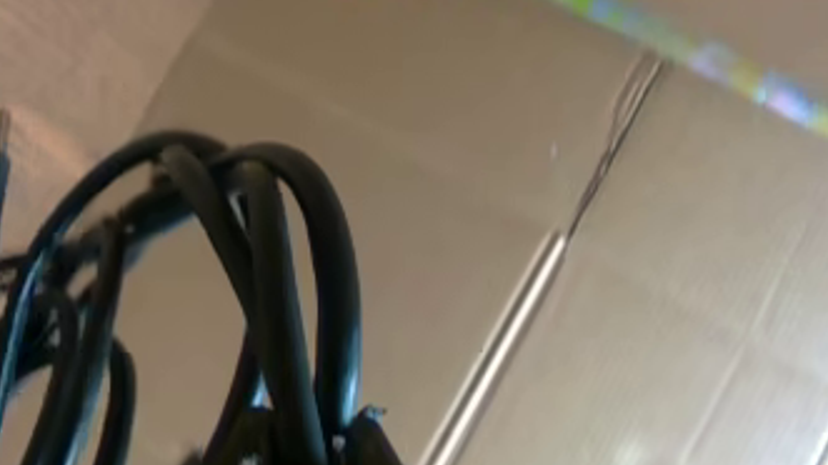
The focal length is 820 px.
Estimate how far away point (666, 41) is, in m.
0.805
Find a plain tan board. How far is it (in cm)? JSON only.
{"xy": [699, 353], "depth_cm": 76.7}
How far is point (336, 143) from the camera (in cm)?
84.0
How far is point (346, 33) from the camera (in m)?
0.862
